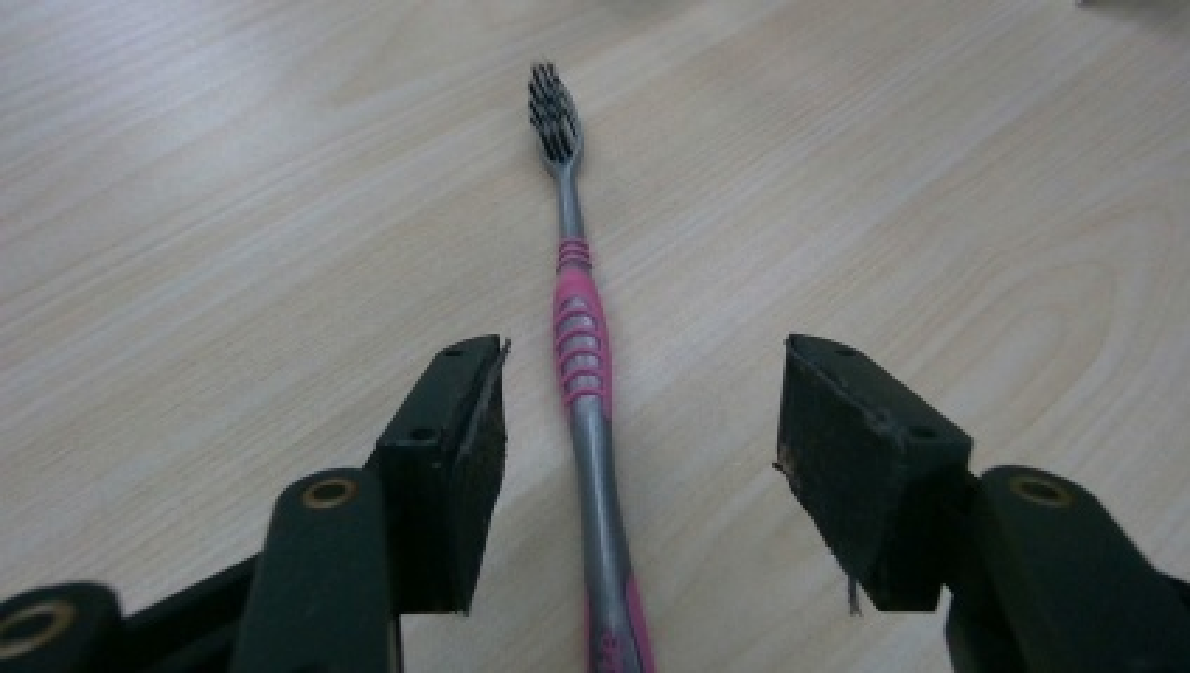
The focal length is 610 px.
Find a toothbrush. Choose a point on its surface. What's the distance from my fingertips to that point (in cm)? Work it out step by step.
Where the fingertips would meet: at (650, 371), depth ≈ 11.2 cm
Toothbrush: at (593, 408), depth ≈ 13.7 cm
Forward = object depth - fingertip depth = 13.7 - 11.2 = 2.5 cm
Right of the fingertips ≈ -1.0 cm
Down from the fingertips ≈ 1.0 cm
Distance = √(forward² + right² + down²) = √(2.5² + (-1.0)² + 1.0²) = 2.9 cm
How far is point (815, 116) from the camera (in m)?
0.184
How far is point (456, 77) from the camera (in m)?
0.191
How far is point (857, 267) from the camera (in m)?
0.161
